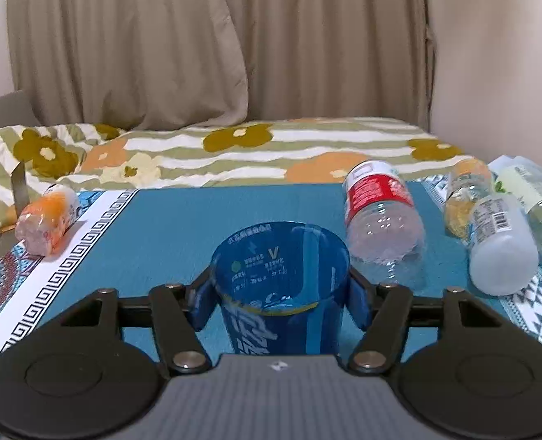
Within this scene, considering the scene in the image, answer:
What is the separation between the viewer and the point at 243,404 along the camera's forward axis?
0.154 ft

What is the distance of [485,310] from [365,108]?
4.868 ft

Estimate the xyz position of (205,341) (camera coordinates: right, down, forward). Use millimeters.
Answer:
(-46, 85, 199)

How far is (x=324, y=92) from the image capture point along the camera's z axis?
135.1 cm

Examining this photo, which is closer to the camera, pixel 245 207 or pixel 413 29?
pixel 245 207

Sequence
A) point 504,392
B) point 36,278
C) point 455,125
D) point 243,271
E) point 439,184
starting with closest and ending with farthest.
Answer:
point 504,392
point 243,271
point 36,278
point 439,184
point 455,125

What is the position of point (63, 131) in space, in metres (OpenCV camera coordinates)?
(-1.000, -0.401, 1.181)

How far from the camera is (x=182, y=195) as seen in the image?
389 millimetres

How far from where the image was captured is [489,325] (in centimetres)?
6.6

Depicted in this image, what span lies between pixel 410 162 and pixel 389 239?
2.385 ft

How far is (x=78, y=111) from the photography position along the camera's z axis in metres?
1.321

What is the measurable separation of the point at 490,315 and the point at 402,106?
1.531 m

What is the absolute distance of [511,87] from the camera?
692 millimetres

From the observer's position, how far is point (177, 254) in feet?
0.935

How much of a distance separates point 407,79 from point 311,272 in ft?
4.853

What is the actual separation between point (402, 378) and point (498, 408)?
21mm

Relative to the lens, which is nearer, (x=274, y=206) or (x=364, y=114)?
(x=274, y=206)

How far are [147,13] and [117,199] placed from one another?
1.193m

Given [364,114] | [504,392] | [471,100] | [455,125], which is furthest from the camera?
[364,114]

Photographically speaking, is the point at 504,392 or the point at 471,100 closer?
the point at 504,392

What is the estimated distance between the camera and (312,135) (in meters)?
1.052

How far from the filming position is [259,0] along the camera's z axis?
1107mm

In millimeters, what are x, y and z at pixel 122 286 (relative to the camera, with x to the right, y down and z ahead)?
(-132, 61, 247)
